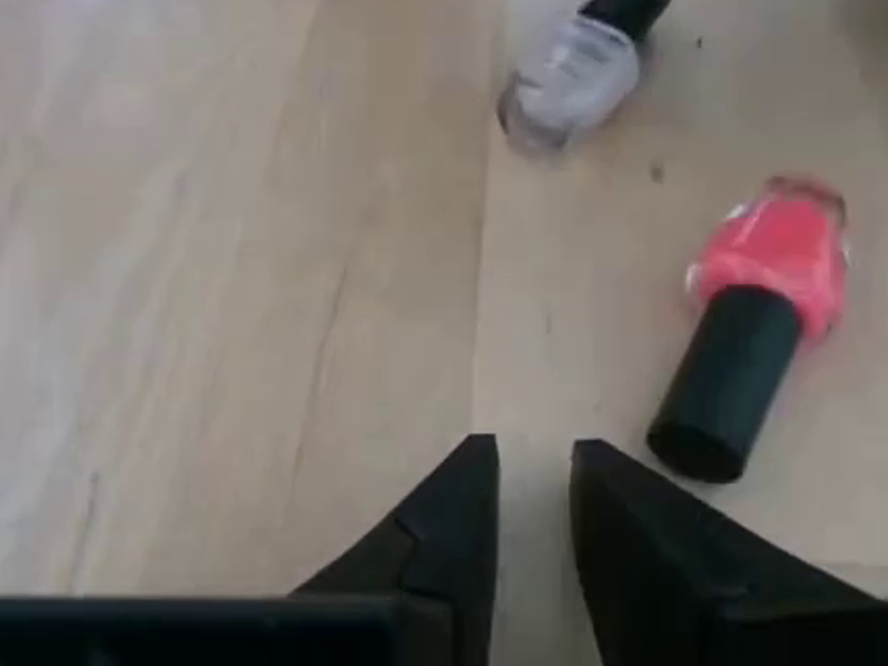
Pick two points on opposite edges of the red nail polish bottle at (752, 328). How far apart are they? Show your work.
Physical span ≈ 2.3 cm
Edge pixels: (689, 290), (794, 354)
Span in the image = √((794 - 689)² + (354 - 290)²) = 123 px
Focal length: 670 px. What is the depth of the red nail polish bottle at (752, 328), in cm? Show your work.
Distance = focal length · physical span / span in the image = 670 · 2.3 / 123 = 12.5 cm
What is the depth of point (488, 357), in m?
0.119
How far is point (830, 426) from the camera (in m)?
0.114
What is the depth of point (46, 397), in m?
0.112
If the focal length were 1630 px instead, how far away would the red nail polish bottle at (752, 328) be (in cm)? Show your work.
Distance = focal length · physical span / span in the image = 1630 · 2.3 / 123 = 30.5 cm
